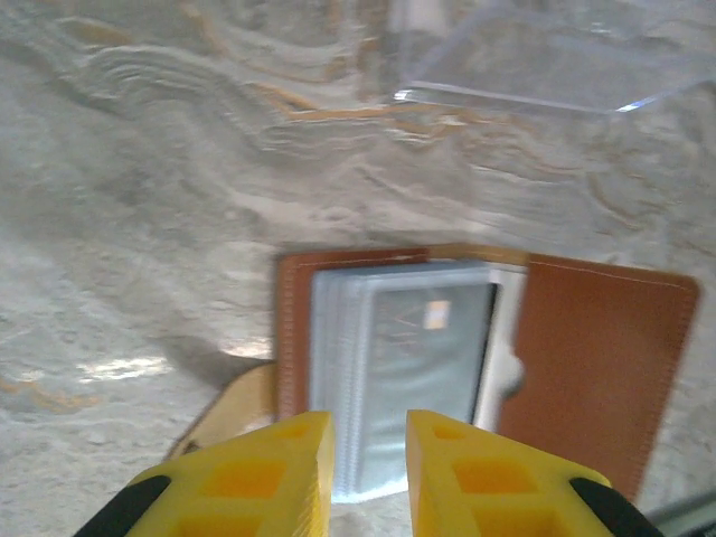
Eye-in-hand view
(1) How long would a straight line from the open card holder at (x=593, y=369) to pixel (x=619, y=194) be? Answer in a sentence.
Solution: The direct distance between the open card holder at (x=593, y=369) and pixel (x=619, y=194) works out to 89 millimetres.
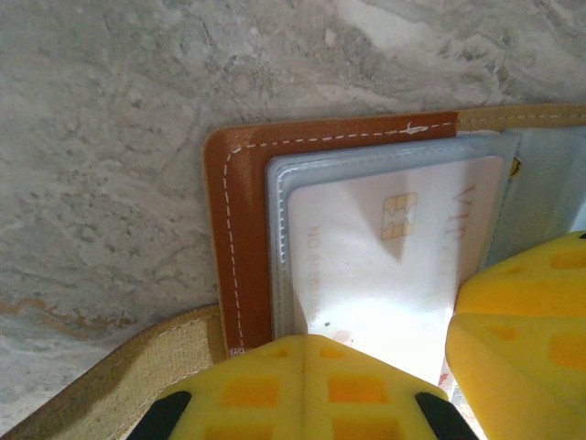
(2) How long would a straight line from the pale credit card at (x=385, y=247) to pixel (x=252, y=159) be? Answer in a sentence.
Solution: The direct distance between the pale credit card at (x=385, y=247) and pixel (x=252, y=159) works out to 38 millimetres.
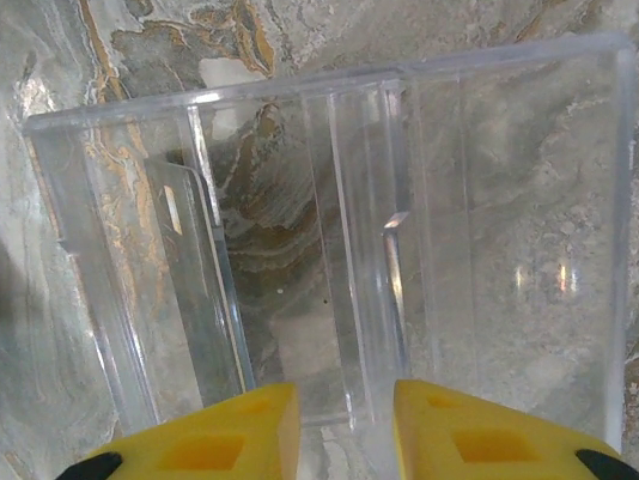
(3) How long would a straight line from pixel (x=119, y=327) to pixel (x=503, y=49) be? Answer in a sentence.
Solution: The direct distance between pixel (x=119, y=327) and pixel (x=503, y=49) works out to 139 millimetres.
